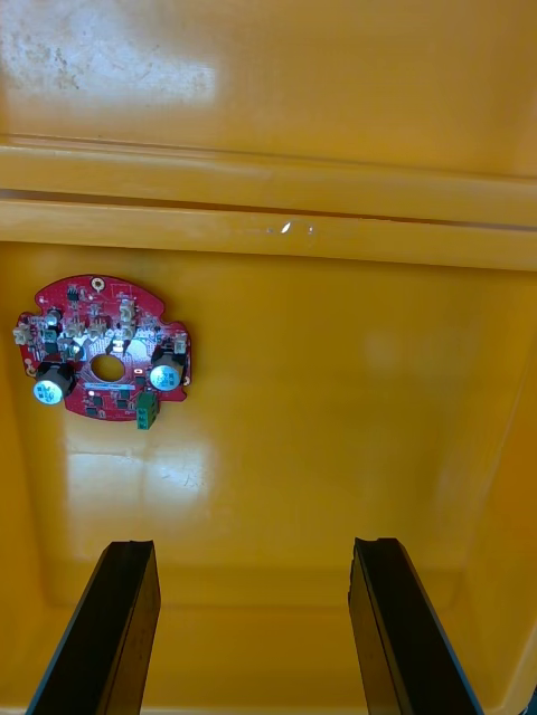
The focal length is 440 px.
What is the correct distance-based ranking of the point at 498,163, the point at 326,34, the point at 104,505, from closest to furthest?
1. the point at 326,34
2. the point at 498,163
3. the point at 104,505

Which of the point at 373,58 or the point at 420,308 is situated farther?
the point at 420,308

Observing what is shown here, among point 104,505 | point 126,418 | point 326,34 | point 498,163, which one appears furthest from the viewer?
point 104,505

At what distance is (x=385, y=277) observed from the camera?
0.767ft

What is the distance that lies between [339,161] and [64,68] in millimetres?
132

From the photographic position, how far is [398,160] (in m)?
0.213

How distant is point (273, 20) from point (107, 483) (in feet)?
0.872

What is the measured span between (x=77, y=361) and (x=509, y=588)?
11.43 inches

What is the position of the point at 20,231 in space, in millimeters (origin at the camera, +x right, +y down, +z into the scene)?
(-87, -42, 160)

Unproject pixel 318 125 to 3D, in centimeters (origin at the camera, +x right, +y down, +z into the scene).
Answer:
(2.9, -10.4, 20.6)

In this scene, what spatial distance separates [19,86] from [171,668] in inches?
13.67

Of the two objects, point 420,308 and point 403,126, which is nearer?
point 403,126

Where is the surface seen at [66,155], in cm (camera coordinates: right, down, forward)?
(-6.6, -6.6, 15.1)

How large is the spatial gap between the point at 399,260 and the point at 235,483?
0.179 meters

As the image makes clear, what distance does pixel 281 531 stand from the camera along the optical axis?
0.974 ft

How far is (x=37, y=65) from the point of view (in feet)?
0.635

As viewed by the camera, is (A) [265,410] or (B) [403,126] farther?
(A) [265,410]

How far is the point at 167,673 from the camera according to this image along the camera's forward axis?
28.5 cm

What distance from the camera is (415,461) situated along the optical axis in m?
0.280

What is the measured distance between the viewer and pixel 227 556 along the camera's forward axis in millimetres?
303

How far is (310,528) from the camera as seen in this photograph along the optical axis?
0.974ft

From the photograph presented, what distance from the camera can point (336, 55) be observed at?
0.642 ft

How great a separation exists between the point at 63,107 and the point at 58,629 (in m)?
0.330
